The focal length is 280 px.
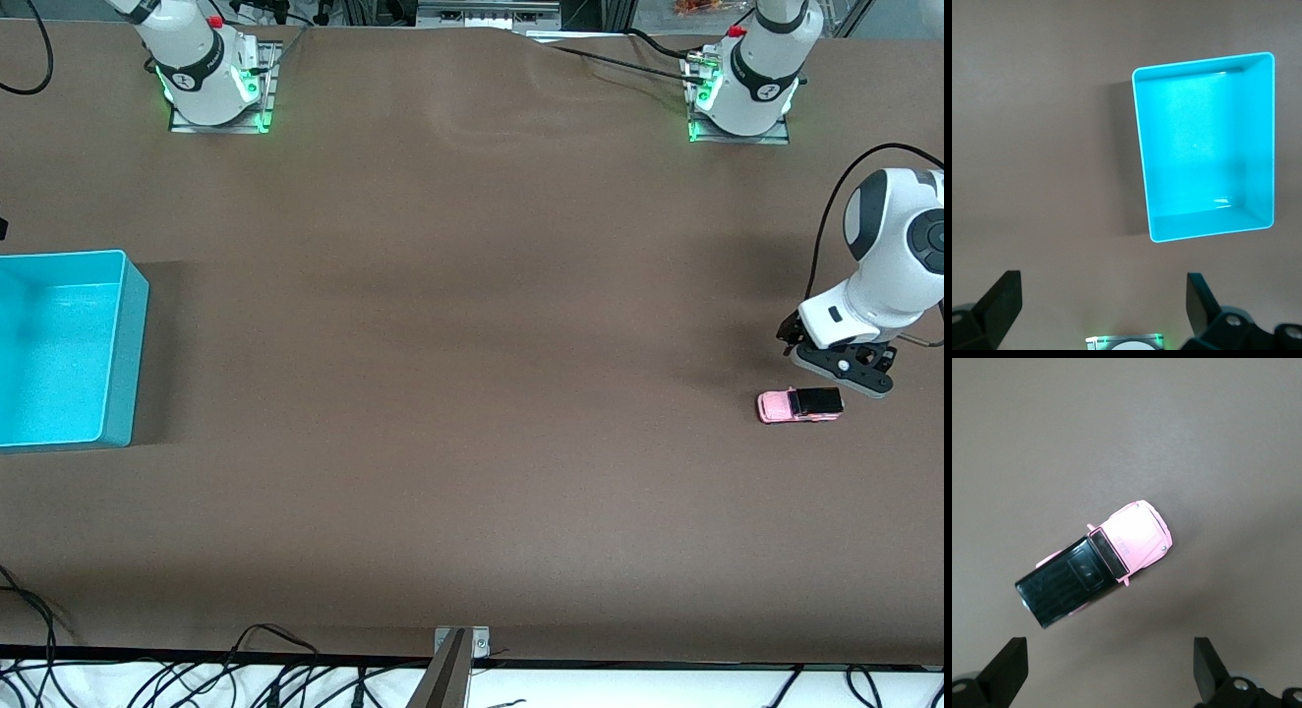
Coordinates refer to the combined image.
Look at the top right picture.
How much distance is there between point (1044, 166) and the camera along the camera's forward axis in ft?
1.986

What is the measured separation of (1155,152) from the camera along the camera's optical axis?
0.603m

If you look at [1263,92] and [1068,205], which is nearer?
[1263,92]

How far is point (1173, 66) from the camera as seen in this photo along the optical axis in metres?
0.480

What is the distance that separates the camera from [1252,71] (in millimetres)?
535

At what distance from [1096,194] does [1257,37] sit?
0.458m

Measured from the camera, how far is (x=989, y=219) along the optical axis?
24.78 inches

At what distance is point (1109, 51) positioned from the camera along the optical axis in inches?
21.89

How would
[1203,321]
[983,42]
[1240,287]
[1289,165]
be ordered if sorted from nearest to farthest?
[1203,321], [983,42], [1289,165], [1240,287]

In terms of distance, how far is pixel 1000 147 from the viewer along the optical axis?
59.4 centimetres

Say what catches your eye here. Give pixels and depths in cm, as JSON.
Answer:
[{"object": "bin", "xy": [1207, 146], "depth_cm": 60.3}]

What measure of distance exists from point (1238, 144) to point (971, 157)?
0.572 meters

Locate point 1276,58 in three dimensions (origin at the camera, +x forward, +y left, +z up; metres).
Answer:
(0.568, -0.301, 0.235)

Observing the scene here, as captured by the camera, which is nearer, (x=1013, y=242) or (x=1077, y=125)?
(x=1077, y=125)

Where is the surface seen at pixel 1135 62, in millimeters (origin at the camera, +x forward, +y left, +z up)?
(562, -17, 225)

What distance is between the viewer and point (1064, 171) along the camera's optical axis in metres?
0.609

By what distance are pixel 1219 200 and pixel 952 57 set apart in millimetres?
629

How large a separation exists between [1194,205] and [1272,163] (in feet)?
0.612
